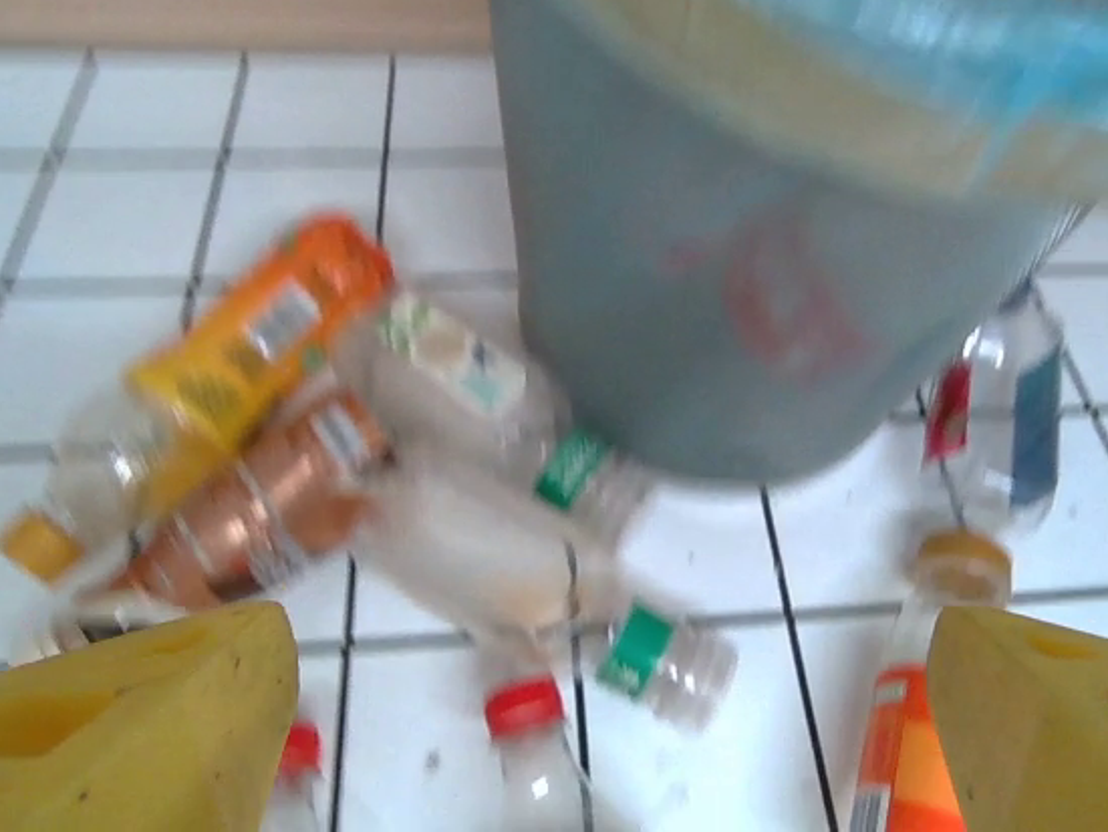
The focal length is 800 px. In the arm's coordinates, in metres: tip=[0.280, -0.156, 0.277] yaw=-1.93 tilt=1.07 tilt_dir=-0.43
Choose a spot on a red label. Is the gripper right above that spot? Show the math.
Red label: pixel (947, 409)
Going straight down, the gripper lands at: (527, 819)
Gap right in the picture ≈ 0.195 m
Gap up in the picture ≈ 0.172 m
Picture right, in the arm's axes = (cos(yaw), sin(yaw)) = (cos(-1.93), sin(-1.93)) = (-0.352, -0.936)
Picture up, in the arm's axes = (-sin(yaw), cos(yaw)) = (0.936, -0.352)
Move = gap right × picture right + gap up × picture up = 0.195 × (-0.352, -0.936) + 0.172 × (0.936, -0.352) = (0.092, -0.243) m
Target = tip + move = (0.280, -0.156) + (0.092, -0.243) = (0.372, -0.399) m
Length of the move = √(0.092² + (-0.243)²) = 0.260 m
Lined up (within 0.02 m)? 0.260 ≥ 0.02, so no
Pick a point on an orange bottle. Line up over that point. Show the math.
Orange bottle: pixel (262, 341)
Going straight down, the gripper lands at: (527, 819)
Gap right in the picture ≈ -0.132 m
Gap up in the picture ≈ 0.184 m
Picture right, in the arm's axes = (cos(yaw), sin(yaw)) = (cos(-1.93), sin(-1.93)) = (-0.352, -0.936)
Picture up, in the arm's axes = (-sin(yaw), cos(yaw)) = (0.936, -0.352)
Move = gap right × picture right + gap up × picture up = -0.132 × (-0.352, -0.936) + 0.184 × (0.936, -0.352) = (0.219, 0.059) m
Target = tip + move = (0.280, -0.156) + (0.219, 0.059) = (0.499, -0.097) m
Length of the move = √(0.219² + 0.059²) = 0.227 m
Lined up to begin with (within 0.02 m)? 0.227 ≥ 0.02, so no
